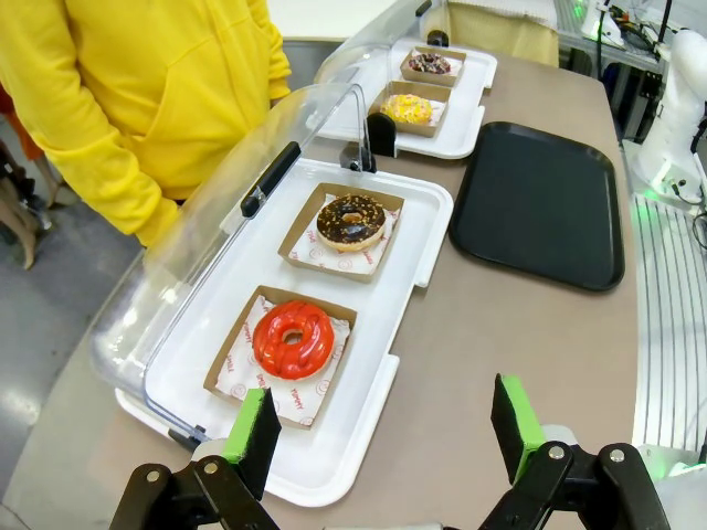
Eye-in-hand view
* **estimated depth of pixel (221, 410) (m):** 0.417
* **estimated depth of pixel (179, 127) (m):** 0.547
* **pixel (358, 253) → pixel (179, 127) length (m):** 0.348
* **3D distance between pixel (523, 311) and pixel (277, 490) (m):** 0.350
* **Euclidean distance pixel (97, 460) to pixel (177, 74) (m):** 0.544
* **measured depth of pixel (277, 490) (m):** 0.345
